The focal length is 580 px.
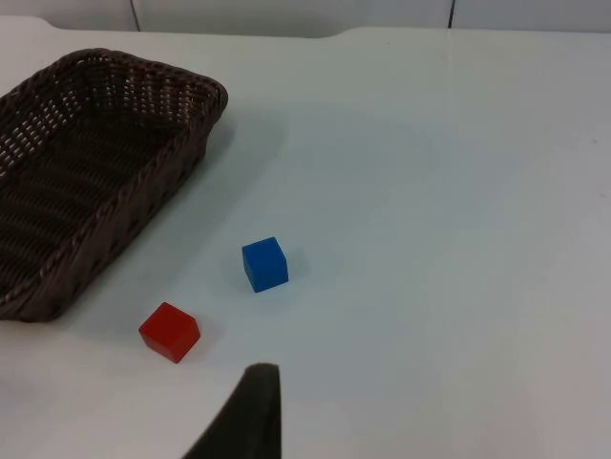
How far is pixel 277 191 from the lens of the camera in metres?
0.549

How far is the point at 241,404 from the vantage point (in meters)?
0.097

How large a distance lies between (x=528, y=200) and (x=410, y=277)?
14.4 centimetres

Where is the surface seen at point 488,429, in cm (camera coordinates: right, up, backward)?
(12.4, -12.4, -39.6)

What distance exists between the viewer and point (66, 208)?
1.708 feet

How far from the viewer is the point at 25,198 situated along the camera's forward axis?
527 millimetres

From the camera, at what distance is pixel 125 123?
1.958ft

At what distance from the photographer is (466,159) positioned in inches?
22.39

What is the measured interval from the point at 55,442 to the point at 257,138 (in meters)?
0.338

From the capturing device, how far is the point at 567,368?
423 mm

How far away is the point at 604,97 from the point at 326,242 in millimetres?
358

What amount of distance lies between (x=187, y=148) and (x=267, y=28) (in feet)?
1.035

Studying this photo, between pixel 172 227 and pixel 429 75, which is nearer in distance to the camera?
pixel 172 227

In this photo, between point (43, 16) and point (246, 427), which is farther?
point (43, 16)

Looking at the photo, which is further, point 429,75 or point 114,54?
point 429,75

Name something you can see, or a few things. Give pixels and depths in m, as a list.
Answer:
- basket [91, 162]: 0.560 m
- small red block [170, 332]: 0.422 m
- small blue block [263, 265]: 0.455 m

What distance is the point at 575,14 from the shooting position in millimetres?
685

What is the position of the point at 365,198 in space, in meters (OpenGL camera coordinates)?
(0.056, 0.044, -0.539)
